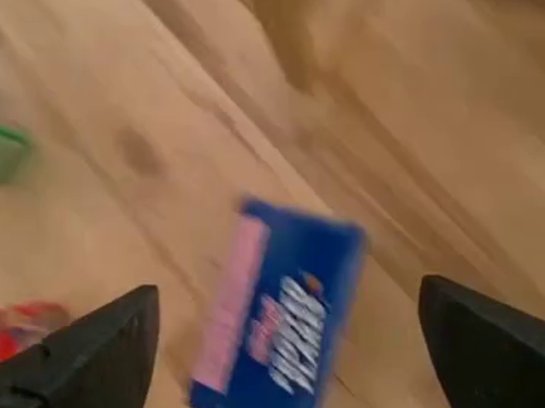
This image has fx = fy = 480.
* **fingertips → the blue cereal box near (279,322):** 7.1 centimetres
